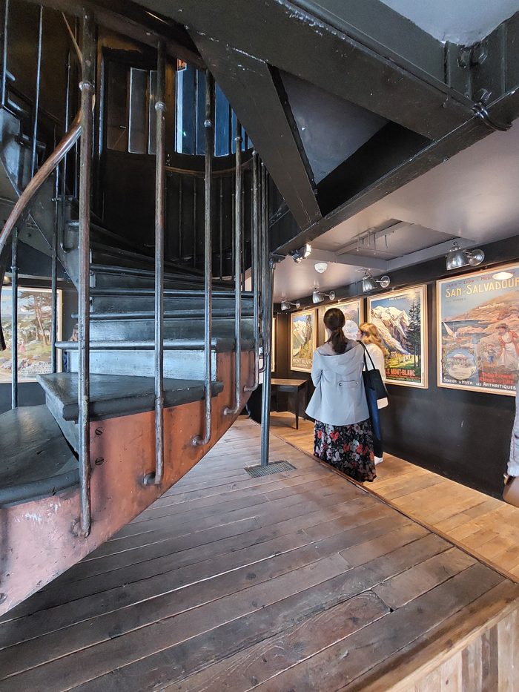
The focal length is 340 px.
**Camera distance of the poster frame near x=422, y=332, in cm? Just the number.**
381.9

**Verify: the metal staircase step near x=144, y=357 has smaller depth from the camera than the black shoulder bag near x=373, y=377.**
Yes

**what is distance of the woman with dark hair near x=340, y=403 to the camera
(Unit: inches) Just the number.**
117.1

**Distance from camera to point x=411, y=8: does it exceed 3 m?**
No

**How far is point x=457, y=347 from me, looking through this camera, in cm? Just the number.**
346.8

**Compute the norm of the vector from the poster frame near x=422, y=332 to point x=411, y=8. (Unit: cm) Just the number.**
304.8

